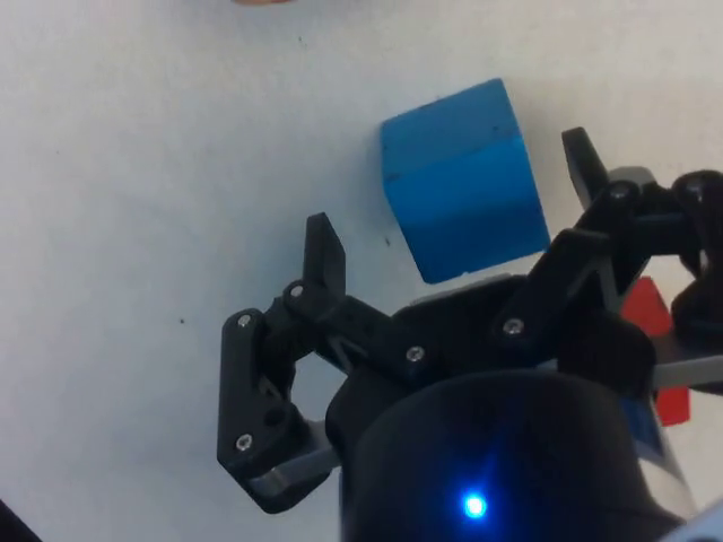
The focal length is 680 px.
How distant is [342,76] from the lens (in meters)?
0.265

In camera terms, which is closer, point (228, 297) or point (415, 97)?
point (415, 97)

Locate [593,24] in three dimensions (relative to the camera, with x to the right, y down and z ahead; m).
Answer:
(0.084, -0.094, 0.252)

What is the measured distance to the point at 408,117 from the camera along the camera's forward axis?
0.268 meters

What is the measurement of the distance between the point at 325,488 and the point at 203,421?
9.0 centimetres

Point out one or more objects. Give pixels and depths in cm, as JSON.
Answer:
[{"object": "blue cube", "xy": [463, 193], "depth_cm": 23.8}]

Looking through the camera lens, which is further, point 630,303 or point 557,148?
point 630,303

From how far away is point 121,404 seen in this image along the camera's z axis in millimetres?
383

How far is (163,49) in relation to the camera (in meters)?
0.260

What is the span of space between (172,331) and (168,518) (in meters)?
0.167

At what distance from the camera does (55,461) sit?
0.415 metres

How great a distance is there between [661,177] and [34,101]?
0.257 meters

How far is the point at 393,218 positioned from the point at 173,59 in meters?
0.110

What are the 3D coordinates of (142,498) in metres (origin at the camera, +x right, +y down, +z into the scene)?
(-0.139, 0.136, 0.437)

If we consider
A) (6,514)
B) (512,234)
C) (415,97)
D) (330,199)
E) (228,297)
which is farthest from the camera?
(6,514)

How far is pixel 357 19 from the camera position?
0.252 m

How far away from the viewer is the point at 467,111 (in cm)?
25.3

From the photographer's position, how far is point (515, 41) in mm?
256
